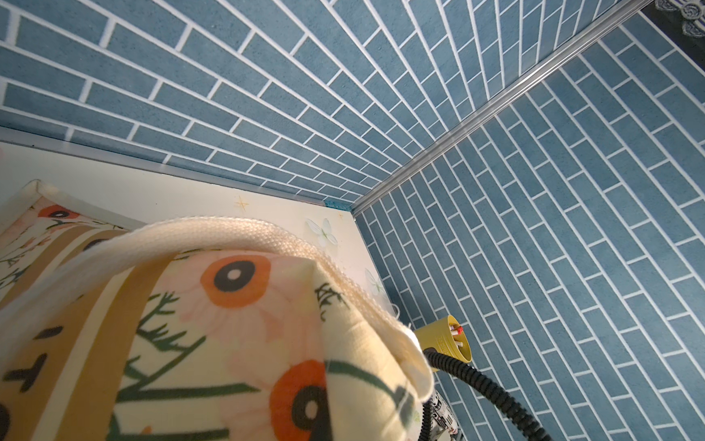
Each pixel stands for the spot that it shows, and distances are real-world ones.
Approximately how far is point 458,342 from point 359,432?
0.77 m

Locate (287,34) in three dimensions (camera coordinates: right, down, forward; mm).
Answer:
(-91, -237, 380)

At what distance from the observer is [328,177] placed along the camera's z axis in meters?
0.74

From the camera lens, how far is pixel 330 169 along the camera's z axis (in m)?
0.72

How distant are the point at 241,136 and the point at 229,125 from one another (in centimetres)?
3.5

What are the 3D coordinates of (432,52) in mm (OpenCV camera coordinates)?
(149, -293, 531)

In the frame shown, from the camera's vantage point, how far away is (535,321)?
2.403ft

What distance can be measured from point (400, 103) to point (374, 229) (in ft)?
1.46

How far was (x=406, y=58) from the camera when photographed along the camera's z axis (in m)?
0.52

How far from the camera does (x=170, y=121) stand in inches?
15.97

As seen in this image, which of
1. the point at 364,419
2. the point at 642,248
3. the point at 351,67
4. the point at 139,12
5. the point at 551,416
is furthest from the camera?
the point at 551,416

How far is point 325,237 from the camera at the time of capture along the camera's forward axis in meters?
0.72

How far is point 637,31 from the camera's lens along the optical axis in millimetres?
675

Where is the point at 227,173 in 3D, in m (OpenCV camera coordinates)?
(-0.260, -0.089, 0.553)

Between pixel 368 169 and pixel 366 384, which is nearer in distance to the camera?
pixel 366 384

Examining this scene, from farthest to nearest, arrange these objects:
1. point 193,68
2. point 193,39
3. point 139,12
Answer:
point 193,68
point 193,39
point 139,12

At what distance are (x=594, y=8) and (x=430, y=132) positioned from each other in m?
0.40

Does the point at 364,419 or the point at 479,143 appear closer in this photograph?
the point at 364,419

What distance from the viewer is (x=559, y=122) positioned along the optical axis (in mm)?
733

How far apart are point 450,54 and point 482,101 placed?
264 millimetres

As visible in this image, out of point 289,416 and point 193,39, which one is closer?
point 289,416

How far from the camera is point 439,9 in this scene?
461 mm

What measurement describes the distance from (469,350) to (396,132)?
571mm
